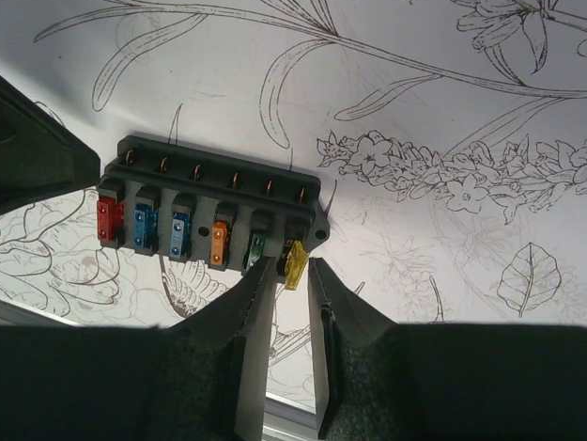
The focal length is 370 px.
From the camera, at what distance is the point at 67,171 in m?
0.126

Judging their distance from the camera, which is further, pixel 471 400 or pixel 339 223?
pixel 339 223

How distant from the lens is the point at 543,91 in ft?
0.504

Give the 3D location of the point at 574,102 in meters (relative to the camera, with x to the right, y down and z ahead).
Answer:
(0.120, -0.050, 0.155)

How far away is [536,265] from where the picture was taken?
194 millimetres

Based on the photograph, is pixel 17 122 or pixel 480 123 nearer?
pixel 17 122

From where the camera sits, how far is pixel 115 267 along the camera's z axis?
208 mm

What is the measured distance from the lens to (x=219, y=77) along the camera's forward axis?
0.517 ft

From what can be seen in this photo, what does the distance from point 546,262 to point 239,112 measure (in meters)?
0.175

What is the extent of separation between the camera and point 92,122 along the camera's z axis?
6.67 inches

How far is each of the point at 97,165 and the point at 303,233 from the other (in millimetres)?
85

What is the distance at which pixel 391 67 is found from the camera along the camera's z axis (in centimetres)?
15.2

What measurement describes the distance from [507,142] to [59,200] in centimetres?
22.0

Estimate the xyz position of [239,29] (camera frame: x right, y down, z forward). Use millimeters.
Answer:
(-22, -77, 148)

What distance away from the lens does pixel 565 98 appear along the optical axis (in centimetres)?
15.4

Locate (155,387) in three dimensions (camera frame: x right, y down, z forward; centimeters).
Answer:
(-1.3, 1.6, 3.5)

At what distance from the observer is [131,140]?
16.5 centimetres

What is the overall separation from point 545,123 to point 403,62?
7.0cm

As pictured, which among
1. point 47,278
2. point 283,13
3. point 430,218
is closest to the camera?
point 283,13

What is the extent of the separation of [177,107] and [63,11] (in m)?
0.056

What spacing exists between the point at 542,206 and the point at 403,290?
0.081 meters

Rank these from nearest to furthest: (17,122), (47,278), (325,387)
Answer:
(325,387) → (17,122) → (47,278)

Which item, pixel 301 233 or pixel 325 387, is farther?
pixel 301 233
